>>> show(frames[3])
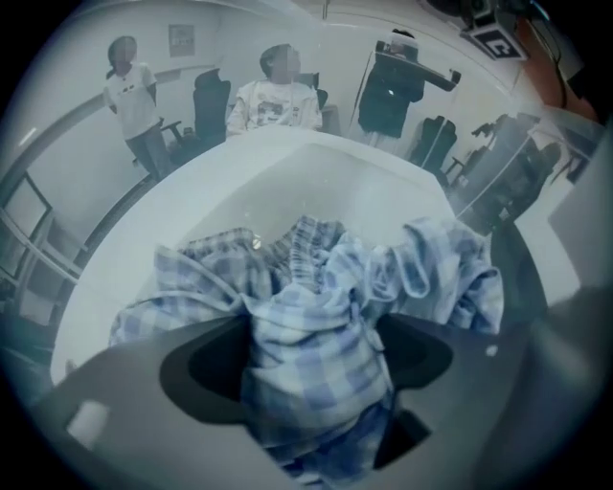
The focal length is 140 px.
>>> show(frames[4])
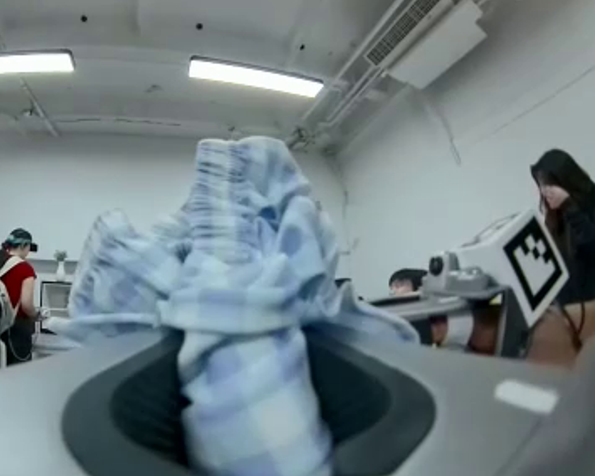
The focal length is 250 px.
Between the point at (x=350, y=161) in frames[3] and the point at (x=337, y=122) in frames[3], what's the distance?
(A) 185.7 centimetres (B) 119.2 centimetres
A
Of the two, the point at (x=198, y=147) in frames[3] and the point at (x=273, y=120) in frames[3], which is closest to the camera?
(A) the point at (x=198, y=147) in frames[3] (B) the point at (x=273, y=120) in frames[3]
B
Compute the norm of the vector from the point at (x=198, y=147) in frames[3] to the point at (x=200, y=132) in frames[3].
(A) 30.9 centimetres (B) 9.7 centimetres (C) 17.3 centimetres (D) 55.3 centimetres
C
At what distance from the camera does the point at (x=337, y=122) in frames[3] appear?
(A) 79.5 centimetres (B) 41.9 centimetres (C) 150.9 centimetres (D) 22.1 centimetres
C
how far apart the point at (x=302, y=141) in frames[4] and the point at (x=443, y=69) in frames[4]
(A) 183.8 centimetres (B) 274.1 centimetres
A
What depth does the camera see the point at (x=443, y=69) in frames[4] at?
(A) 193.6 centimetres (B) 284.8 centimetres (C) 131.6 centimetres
A
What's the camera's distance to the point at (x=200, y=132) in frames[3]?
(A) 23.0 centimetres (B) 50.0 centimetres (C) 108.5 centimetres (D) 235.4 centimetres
C
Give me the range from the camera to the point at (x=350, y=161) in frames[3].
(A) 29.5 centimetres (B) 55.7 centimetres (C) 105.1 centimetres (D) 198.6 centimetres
A
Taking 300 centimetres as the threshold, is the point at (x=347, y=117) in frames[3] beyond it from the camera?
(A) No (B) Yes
A
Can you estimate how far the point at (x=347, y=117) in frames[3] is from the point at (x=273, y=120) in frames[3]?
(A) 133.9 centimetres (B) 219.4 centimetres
A
